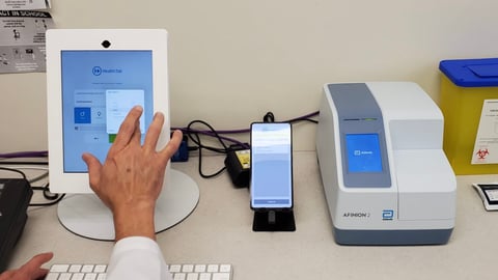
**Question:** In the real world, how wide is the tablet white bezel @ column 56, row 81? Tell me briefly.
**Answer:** About 0.8 feet, judging by the image.

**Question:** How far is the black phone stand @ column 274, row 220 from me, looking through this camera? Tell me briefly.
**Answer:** Around 4.3 feet.

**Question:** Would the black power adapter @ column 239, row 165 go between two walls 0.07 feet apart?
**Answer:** No

